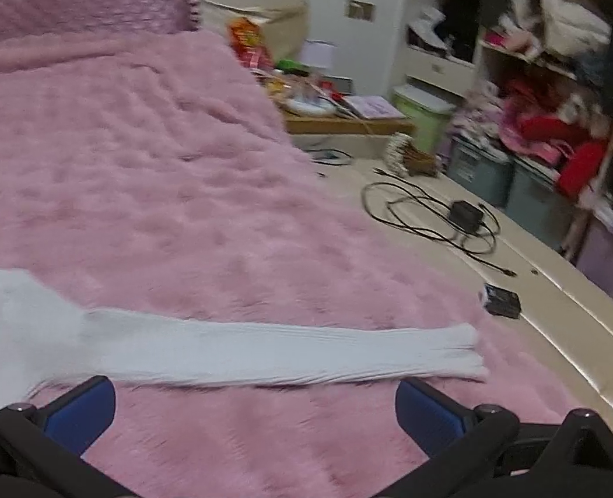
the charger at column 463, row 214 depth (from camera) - 839mm
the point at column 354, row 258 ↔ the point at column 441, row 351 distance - 173mm
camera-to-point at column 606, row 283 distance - 1449mm
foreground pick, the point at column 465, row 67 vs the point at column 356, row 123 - the point at column 356, row 123
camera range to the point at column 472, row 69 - 1941mm
